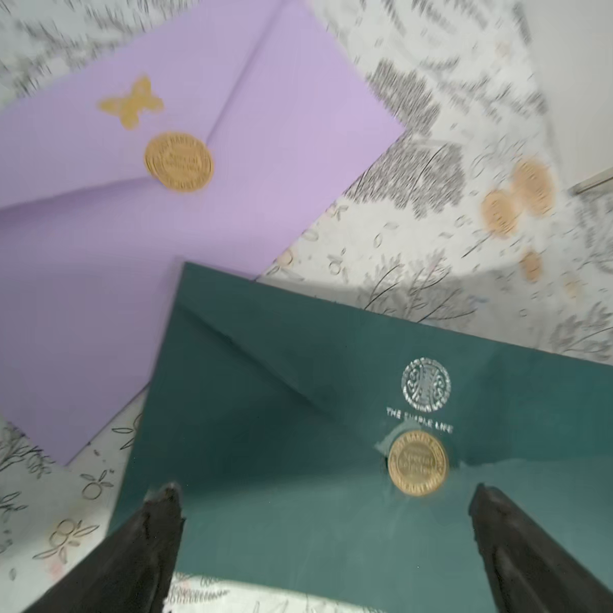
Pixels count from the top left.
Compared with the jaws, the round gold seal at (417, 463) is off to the right.
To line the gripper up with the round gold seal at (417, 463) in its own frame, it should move 0.04 m to the right and 0.03 m down.
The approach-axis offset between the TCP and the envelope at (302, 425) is 0.04 m.
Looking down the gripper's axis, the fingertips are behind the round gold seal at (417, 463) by 0.04 m.
